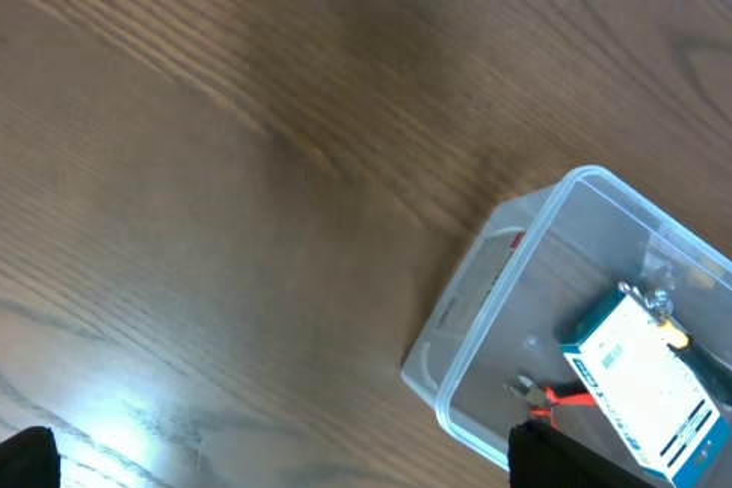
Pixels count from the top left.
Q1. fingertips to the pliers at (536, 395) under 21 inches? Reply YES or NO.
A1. YES

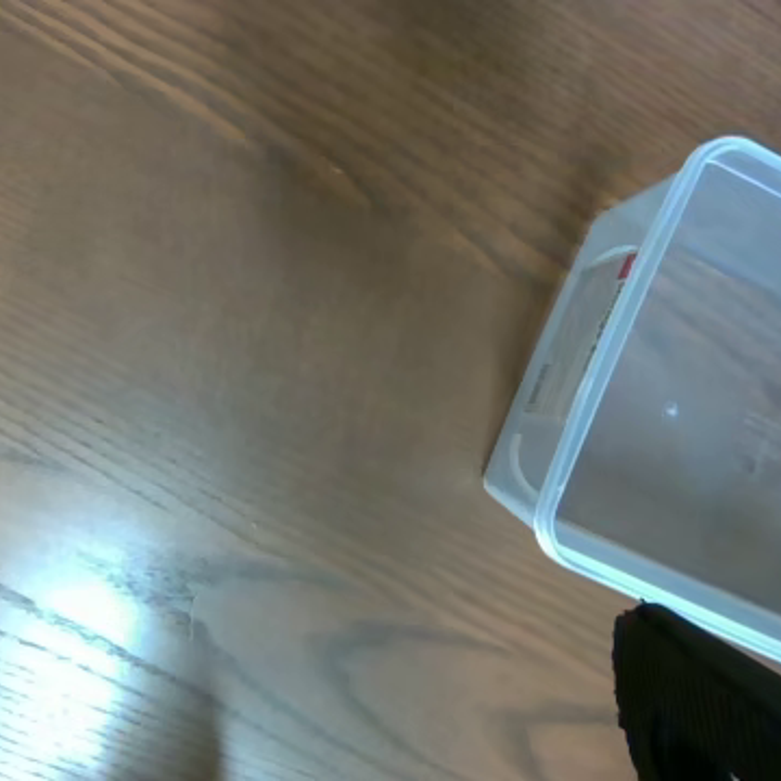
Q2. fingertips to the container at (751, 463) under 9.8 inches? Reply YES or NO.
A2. NO

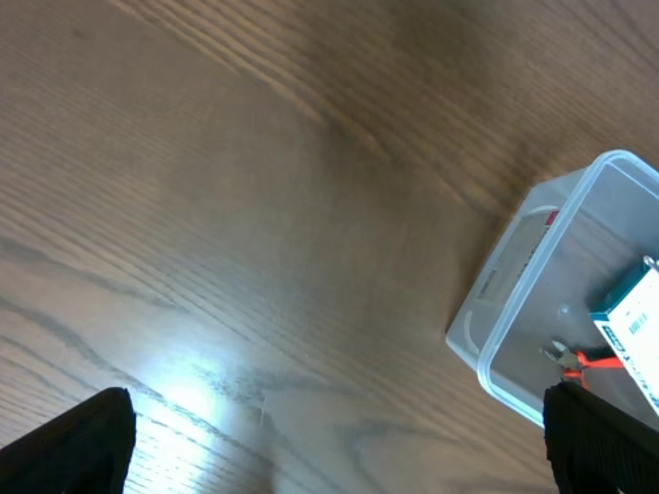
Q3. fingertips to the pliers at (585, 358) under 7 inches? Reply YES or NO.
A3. NO

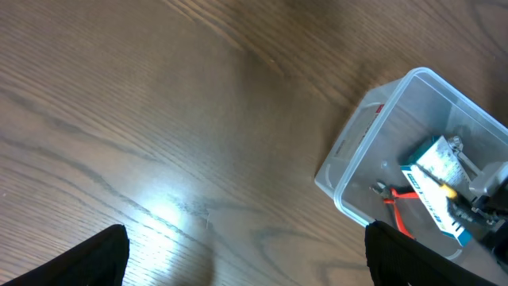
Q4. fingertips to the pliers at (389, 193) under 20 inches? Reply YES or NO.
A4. YES

